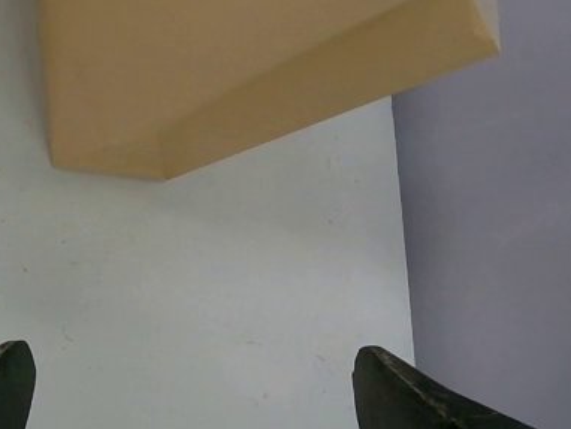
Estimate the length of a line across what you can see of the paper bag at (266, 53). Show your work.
Physical size ≈ 28.5 cm
Opposite edges: (42, 53), (497, 53)
Apparent size = 497 - 42 = 455 px
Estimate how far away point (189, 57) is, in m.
0.31
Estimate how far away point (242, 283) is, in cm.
55.0
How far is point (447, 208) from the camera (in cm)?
83.6
